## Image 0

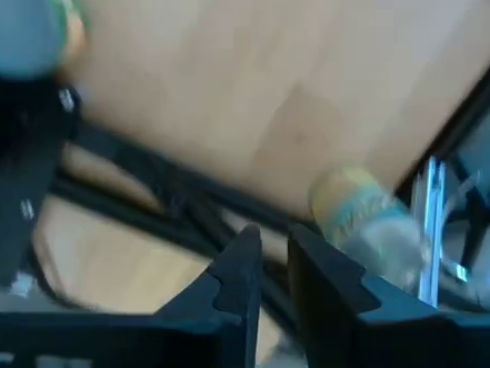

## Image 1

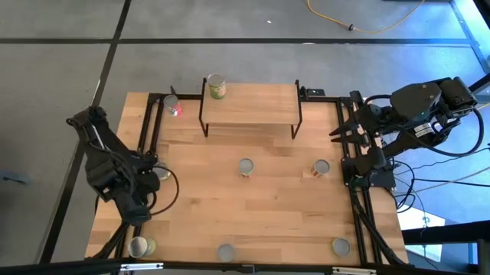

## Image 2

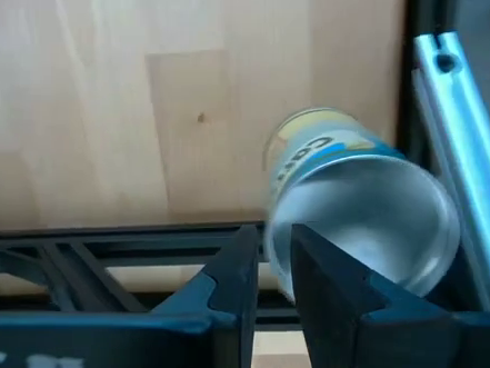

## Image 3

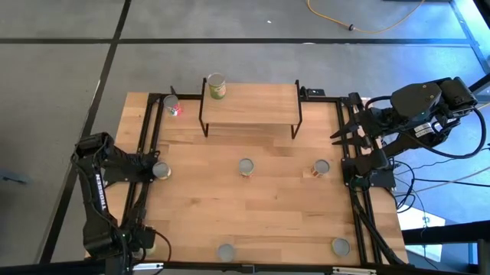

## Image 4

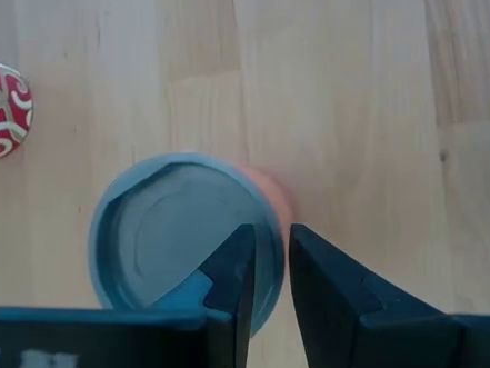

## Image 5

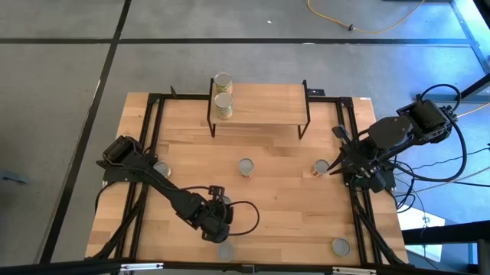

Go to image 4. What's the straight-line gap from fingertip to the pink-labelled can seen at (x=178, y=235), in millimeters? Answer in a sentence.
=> The pink-labelled can seen at (x=178, y=235) sits 31 millimeters from the gripper's fingertips.
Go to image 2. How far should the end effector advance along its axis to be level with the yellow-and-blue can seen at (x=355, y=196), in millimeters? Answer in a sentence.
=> The approach-axis offset between the TCP and the yellow-and-blue can seen at (x=355, y=196) is 16 millimeters.
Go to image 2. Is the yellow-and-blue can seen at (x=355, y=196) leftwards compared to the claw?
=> no
